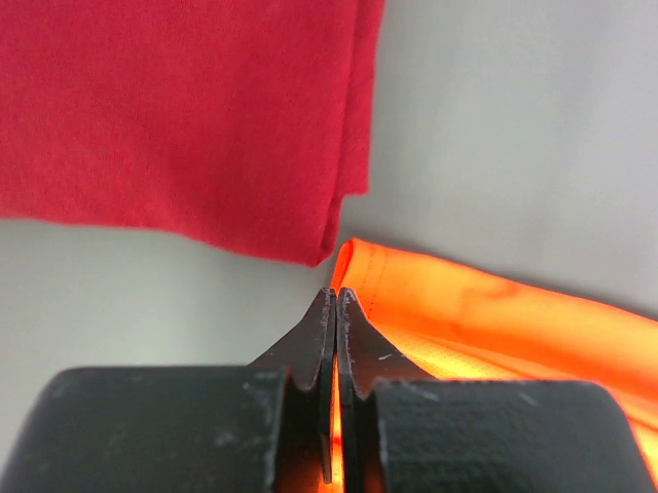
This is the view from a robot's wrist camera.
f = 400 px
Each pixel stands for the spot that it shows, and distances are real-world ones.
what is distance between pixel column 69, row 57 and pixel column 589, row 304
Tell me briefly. roughly 9.0in
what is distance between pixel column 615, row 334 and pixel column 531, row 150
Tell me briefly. roughly 3.6in
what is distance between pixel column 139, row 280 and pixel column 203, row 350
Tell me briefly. roughly 1.8in
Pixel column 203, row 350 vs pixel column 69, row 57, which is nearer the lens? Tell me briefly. Pixel column 69, row 57 is closer to the camera.
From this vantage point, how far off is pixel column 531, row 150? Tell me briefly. Roughly 7.4in.
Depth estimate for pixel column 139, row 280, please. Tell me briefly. I'd estimate 7.6in.
